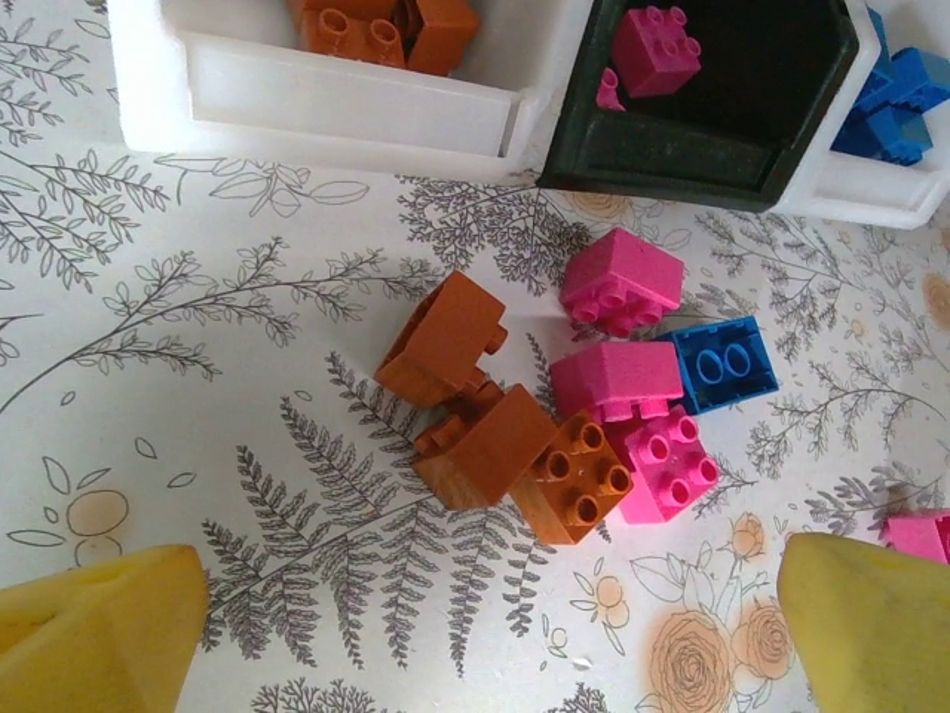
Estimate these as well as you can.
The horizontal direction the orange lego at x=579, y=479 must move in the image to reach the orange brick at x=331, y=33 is left.
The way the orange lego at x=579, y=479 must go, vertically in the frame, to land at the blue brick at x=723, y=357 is up.
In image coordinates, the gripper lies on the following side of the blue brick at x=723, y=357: left.
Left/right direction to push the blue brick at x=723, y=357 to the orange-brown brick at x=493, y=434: left.
